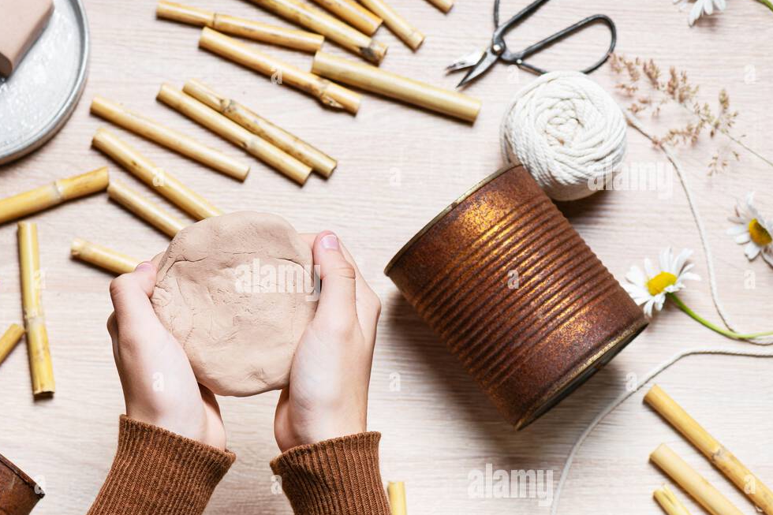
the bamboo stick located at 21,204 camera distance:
75.7 centimetres
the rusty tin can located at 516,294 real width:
9.4 centimetres
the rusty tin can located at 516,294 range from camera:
69.3 centimetres
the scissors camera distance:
77.9 centimetres
